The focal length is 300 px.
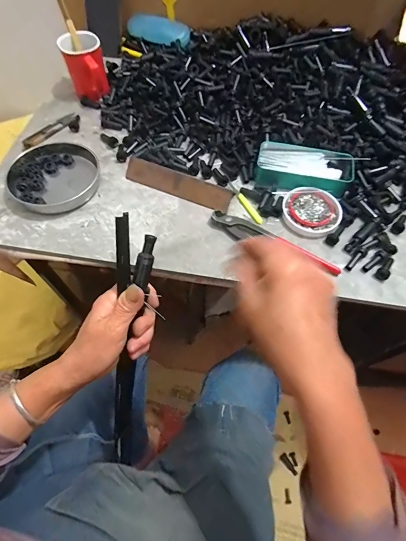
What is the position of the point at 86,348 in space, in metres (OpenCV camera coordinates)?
(-0.118, 0.080, 0.310)

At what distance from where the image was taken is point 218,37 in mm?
641

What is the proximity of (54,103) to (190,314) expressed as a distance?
2.503ft

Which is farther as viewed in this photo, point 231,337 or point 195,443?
point 231,337

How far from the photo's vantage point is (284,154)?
1.714ft

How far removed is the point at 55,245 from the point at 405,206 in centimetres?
56.2

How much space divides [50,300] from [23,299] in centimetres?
7.8

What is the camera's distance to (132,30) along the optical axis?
0.709 metres

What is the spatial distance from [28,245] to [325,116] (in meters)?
0.569

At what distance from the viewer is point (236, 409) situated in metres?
0.524

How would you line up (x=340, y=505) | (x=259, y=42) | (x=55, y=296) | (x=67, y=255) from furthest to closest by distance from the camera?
(x=55, y=296), (x=259, y=42), (x=67, y=255), (x=340, y=505)

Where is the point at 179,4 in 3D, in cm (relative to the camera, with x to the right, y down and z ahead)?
(-5.5, -61.8, 70.5)

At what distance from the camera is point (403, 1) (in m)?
0.620

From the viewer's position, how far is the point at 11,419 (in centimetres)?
30.9

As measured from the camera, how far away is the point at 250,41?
2.105 ft

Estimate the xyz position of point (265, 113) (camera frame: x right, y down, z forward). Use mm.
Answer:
(120, -304, 589)

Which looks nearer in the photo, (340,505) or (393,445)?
(340,505)

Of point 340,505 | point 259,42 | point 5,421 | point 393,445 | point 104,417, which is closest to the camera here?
point 340,505

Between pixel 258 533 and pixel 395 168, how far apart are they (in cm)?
60.9

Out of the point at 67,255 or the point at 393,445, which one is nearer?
the point at 67,255

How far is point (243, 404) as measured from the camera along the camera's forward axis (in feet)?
1.740

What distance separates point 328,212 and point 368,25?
1.619 ft

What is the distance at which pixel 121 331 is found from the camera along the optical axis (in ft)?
1.036
